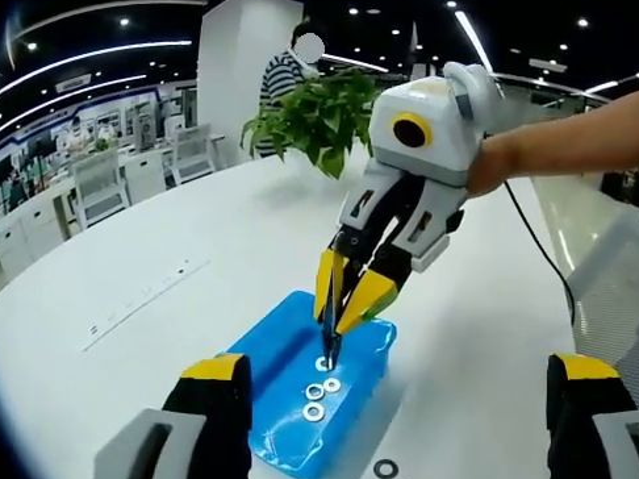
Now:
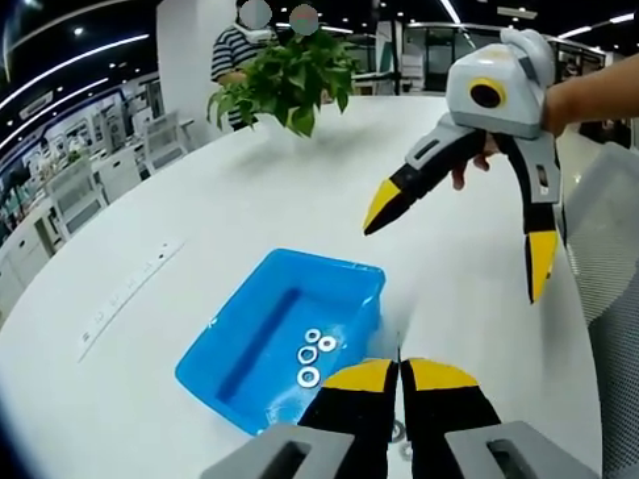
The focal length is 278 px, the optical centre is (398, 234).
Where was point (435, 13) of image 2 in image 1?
[469, 60]
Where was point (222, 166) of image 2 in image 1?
[249, 192]
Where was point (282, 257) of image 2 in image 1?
[301, 298]
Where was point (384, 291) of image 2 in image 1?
[394, 344]
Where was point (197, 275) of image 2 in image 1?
[215, 298]
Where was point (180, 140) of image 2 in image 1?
[209, 153]
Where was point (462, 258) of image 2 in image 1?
[470, 318]
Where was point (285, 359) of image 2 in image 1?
[293, 393]
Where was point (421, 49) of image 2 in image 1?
hidden
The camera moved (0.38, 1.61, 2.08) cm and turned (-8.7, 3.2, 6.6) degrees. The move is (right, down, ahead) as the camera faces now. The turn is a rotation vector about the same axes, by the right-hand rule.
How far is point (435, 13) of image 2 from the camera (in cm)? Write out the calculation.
Match in image 1: (469, 60)
Lens distortion: too large to triangulate
Depth by eye ≈ 429.7 cm
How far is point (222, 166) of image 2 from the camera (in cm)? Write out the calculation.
Match in image 1: (249, 192)
Lens distortion: too large to triangulate
Depth by eye ≈ 66.3 cm
